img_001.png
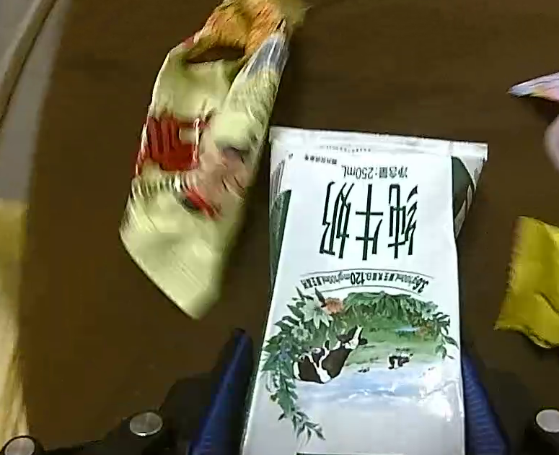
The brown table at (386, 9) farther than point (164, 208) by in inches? 3.5
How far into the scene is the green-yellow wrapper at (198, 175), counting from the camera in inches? 5.9
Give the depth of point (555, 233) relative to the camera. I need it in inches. 5.4
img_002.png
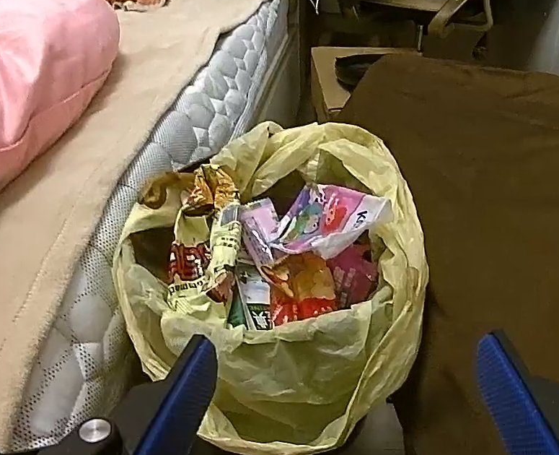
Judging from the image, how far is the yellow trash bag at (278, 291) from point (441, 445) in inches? 6.1
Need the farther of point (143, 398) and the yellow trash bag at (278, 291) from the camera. yellow trash bag at (278, 291)
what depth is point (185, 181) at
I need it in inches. 14.0
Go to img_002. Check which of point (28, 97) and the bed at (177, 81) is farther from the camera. bed at (177, 81)
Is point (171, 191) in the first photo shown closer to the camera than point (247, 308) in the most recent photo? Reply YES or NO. YES
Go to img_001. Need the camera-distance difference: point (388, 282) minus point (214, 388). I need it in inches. 0.9
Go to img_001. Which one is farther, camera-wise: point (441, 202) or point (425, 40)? point (425, 40)
